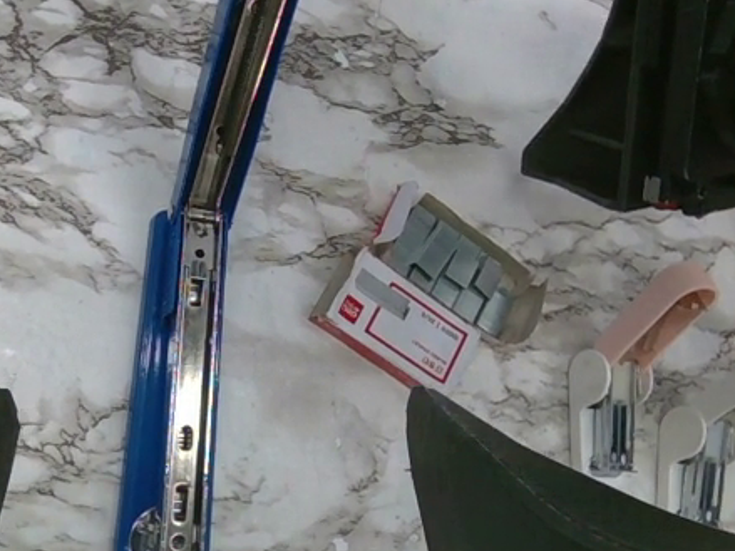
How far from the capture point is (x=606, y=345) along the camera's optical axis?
0.36 m

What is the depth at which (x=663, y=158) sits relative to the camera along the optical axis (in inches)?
10.48

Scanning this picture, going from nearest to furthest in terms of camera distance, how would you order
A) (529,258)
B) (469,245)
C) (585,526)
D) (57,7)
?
(585,526)
(57,7)
(469,245)
(529,258)

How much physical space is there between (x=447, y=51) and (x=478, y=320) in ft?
0.45

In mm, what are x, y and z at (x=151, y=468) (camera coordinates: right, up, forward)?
(-82, -73, 262)

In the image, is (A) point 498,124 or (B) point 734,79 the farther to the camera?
(A) point 498,124

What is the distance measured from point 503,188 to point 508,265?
0.04 meters

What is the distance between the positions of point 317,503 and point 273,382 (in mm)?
54

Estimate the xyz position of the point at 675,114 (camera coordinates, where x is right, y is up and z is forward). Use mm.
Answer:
(99, 52, 261)

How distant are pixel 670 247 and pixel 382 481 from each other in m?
0.21

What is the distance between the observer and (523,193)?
385 millimetres

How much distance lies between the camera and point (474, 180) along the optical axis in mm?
373

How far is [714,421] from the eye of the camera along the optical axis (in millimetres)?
369

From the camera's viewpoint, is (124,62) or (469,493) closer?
(469,493)

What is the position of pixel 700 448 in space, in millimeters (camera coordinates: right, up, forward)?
(155, -83, 369)

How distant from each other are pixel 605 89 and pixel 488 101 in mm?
91

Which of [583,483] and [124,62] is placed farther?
[124,62]

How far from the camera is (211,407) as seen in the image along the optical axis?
264 mm

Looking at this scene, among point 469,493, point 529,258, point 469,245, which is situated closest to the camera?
point 469,493

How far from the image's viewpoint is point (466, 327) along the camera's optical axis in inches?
13.18

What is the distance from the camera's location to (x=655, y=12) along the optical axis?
0.26 metres

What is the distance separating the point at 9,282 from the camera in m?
0.27

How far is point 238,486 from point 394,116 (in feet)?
0.62
